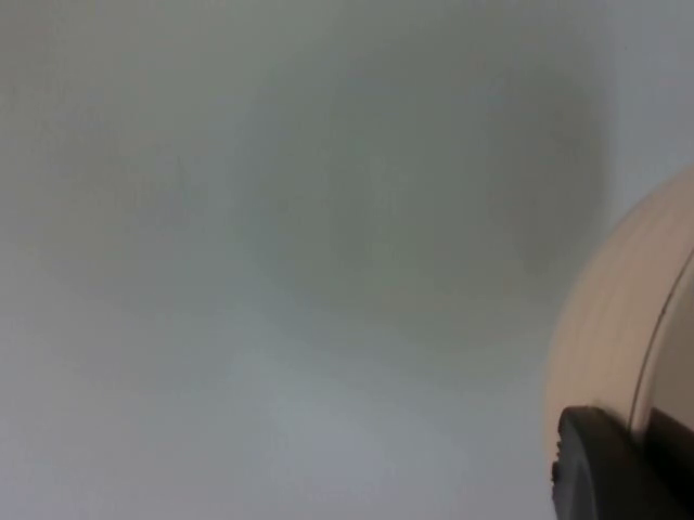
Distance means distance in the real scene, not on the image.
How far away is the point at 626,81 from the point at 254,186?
0.521 feet

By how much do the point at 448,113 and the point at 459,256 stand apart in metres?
0.06

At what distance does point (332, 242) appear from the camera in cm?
24.4

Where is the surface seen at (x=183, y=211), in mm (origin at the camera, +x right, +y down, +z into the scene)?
(-57, -21, 227)

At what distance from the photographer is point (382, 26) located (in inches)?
9.48

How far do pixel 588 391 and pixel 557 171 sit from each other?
0.558ft

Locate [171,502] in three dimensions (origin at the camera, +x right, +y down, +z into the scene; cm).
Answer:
(-6.4, 8.2, 23.8)

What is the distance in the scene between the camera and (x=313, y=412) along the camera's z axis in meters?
0.25

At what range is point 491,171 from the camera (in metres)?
0.26

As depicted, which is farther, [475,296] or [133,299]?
[475,296]

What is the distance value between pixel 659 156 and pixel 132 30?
0.21 metres

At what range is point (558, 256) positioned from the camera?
10.79 inches

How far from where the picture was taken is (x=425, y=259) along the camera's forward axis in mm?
255

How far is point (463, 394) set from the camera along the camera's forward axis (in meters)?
0.27

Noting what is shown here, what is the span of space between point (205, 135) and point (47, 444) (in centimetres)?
11.6

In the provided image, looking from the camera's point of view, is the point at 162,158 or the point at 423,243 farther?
the point at 423,243

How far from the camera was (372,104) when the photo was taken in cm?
23.8

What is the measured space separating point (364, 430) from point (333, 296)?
5.5cm

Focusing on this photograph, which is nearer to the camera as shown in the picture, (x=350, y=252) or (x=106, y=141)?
(x=106, y=141)

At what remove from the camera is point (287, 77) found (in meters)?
0.23

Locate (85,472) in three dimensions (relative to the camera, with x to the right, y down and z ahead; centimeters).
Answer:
(-9.0, 6.8, 22.8)
